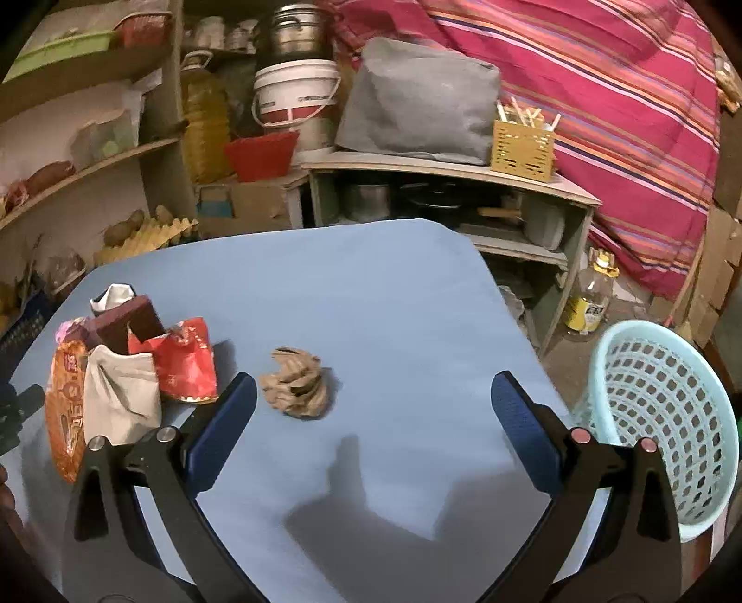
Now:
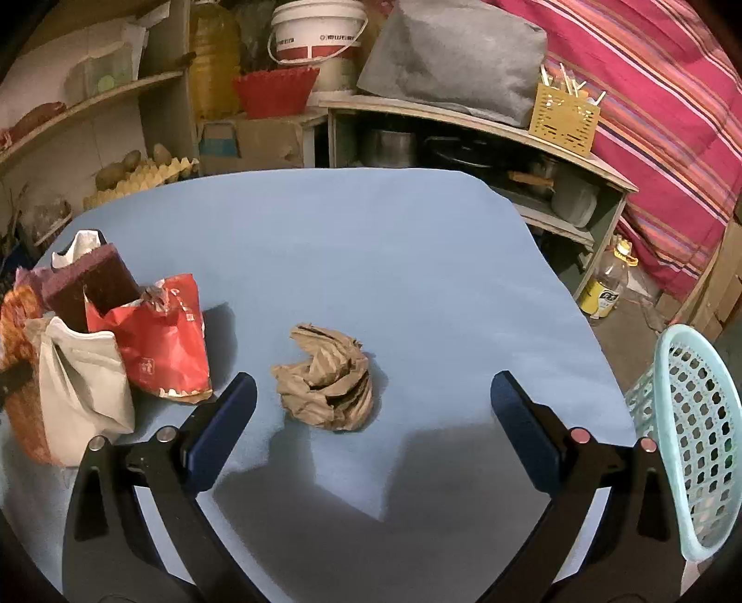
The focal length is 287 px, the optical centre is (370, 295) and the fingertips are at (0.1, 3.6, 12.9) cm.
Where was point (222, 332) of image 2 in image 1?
[225, 359]
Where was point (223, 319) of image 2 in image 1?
[226, 351]
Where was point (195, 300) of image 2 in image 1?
[205, 335]
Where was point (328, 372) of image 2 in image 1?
[292, 373]
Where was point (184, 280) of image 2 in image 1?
[198, 321]
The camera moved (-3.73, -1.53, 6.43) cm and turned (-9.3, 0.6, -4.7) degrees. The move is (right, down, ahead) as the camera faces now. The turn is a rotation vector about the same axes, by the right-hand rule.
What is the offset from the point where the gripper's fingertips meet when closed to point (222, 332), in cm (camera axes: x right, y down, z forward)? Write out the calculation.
In image 1: (225, 359)
Lens distortion: too large to triangulate
Estimated depth ≈ 16.6 cm
Right of the camera ≈ -9.5 cm
Down from the camera ≈ 2.4 cm
From the fingertips = (right, down, depth) - fingertips = (-9.5, 2.4, 16.6) - (0.1, 3.6, 12.9) = (-9.6, -1.2, 3.7) cm
Between the fingers? no
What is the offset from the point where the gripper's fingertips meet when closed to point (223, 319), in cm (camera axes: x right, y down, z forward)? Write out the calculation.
In image 1: (226, 351)
Lens distortion: too large to triangulate
Estimated depth ≈ 17.3 cm
Right of the camera ≈ -9.8 cm
Down from the camera ≈ 1.6 cm
From the fingertips = (right, down, depth) - fingertips = (-9.8, 1.6, 17.3) - (0.1, 3.6, 12.9) = (-9.9, -2.0, 4.4) cm
Between the fingers? no
